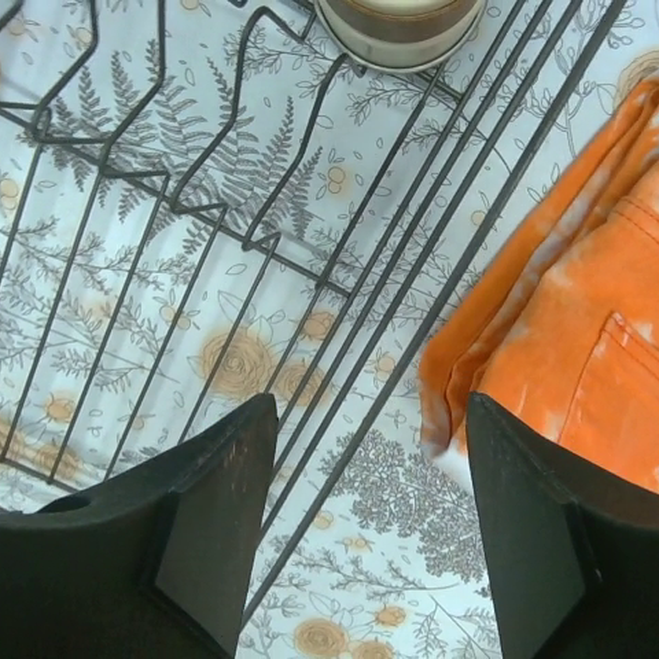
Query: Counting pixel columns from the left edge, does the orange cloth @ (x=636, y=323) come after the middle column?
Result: yes
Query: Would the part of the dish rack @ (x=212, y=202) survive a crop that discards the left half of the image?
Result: no
